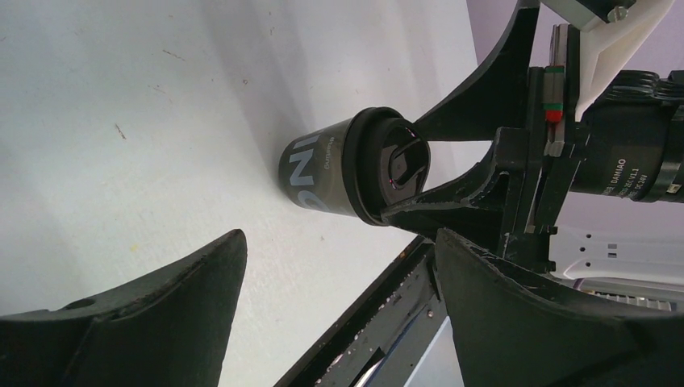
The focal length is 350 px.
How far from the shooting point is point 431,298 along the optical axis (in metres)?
0.501

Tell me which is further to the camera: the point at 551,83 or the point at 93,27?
the point at 93,27

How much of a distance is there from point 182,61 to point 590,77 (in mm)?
247

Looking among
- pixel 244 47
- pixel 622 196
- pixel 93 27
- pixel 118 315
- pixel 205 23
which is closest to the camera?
pixel 118 315

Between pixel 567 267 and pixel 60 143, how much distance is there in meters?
0.511

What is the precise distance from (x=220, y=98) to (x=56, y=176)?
119 millimetres

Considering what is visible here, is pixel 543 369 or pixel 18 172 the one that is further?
pixel 18 172

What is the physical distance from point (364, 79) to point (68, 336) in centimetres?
38.9

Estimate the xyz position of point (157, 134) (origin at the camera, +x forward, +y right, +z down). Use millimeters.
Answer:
(234, -127, -41)

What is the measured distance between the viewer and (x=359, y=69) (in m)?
0.395

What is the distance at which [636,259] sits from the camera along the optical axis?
385 mm

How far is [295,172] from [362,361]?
0.240m

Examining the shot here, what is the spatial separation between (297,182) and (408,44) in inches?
11.96

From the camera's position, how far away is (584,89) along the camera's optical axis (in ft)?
0.478

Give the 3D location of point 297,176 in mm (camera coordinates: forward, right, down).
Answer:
(280, -38, -15)

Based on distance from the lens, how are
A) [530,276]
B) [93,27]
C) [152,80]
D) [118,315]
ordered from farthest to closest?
[152,80] > [93,27] > [530,276] > [118,315]

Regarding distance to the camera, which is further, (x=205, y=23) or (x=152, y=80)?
(x=205, y=23)

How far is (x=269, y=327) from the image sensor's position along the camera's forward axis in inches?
11.77

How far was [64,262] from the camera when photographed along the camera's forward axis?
196 millimetres

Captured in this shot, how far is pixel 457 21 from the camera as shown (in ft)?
1.957

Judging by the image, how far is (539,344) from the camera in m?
0.070

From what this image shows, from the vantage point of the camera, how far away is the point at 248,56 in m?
0.288

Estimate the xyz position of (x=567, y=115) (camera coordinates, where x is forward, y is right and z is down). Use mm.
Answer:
(146, 95, -34)
